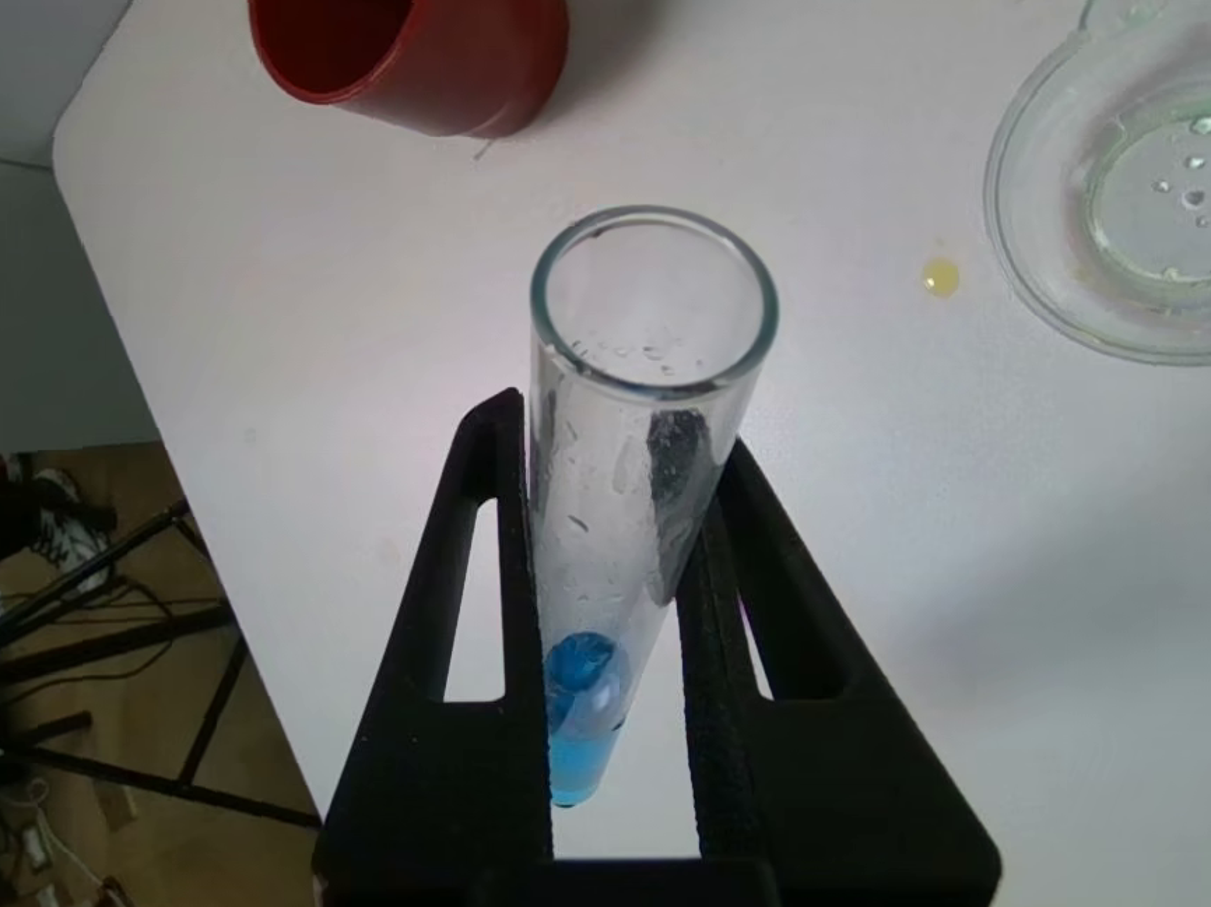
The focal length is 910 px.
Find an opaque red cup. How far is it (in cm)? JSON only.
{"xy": [406, 34], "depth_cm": 27.0}
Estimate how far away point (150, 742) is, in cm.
191.7
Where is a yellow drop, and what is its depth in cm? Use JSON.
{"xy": [939, 277], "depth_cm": 27.5}
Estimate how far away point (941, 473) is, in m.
0.279
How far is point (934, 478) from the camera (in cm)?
28.0
